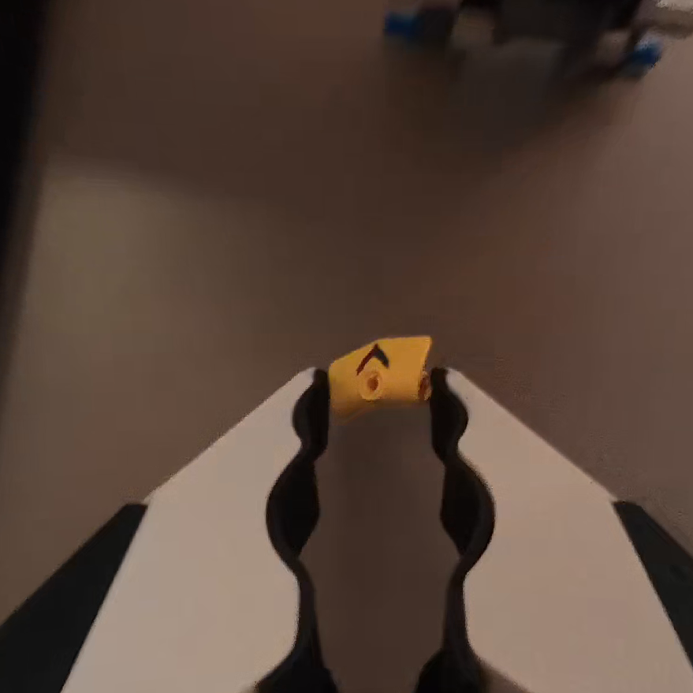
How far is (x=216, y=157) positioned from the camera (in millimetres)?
179

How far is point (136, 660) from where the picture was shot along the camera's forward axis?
0.224ft

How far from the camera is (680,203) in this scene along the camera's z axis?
17.5cm

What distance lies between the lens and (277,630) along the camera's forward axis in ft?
0.233

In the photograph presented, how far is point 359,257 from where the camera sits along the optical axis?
0.176m

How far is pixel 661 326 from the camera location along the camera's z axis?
17.3cm

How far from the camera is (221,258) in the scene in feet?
0.581

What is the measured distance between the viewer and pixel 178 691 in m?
0.064

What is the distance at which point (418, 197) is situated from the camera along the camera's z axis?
0.177 meters
